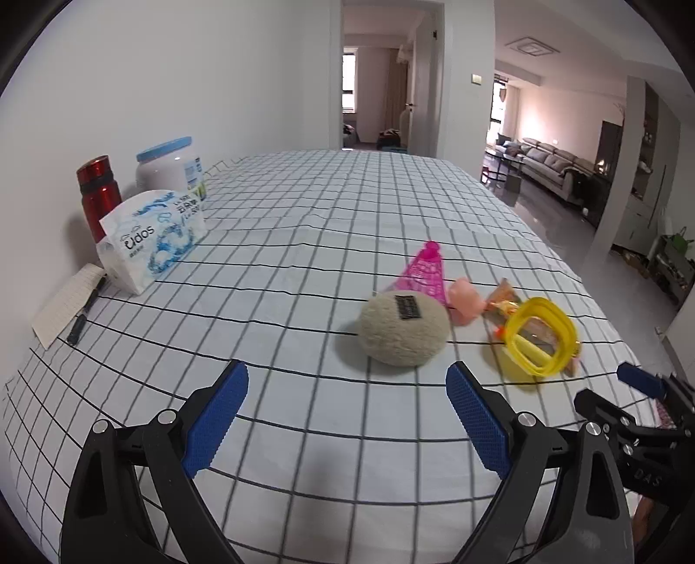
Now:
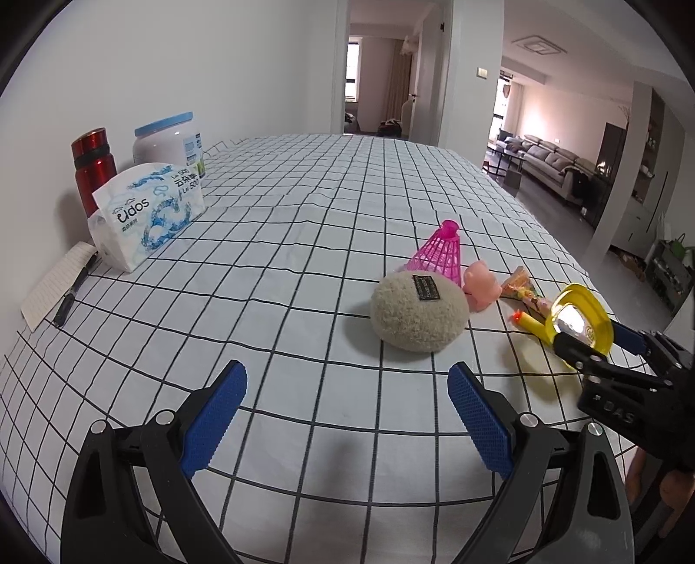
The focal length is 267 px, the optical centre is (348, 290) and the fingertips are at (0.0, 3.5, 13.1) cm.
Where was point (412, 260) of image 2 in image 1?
[401, 278]
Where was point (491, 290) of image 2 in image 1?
[475, 305]
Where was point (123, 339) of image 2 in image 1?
[135, 357]
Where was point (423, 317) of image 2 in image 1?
[404, 334]
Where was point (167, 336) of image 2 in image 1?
[176, 355]
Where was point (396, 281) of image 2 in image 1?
[379, 302]
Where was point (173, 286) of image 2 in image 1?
[180, 308]
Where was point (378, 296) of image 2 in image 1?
[363, 316]
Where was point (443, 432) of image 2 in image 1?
[424, 439]
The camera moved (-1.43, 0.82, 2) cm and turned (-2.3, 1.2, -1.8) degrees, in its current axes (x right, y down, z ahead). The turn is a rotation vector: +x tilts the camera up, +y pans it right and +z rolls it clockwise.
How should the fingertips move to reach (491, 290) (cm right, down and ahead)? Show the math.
In image 1: (475, 305)
Lens distortion: too large to triangulate
Depth by eye ≈ 21.8 cm
Right of the camera ≈ 13.0 cm
Down from the camera ≈ 0.0 cm
From the fingertips = (right, down, depth) − fingertips = (13.0, 0.0, 21.8) − (0.0, 3.5, 13.1) = (13.0, -3.5, 8.7) cm
Would closing now pinch that exact spot? no
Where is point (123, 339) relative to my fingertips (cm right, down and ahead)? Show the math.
In image 1: (135, 357)
Lens distortion: too large to triangulate
Depth by eye ≈ 17.6 cm
Right of the camera ≈ -20.6 cm
Down from the camera ≈ 4.5 cm
From the fingertips = (right, down, depth) − fingertips = (-20.6, 4.5, 17.6) − (0.0, 3.5, 13.1) = (-20.6, 1.0, 4.5) cm
Would closing now pinch that exact spot? no
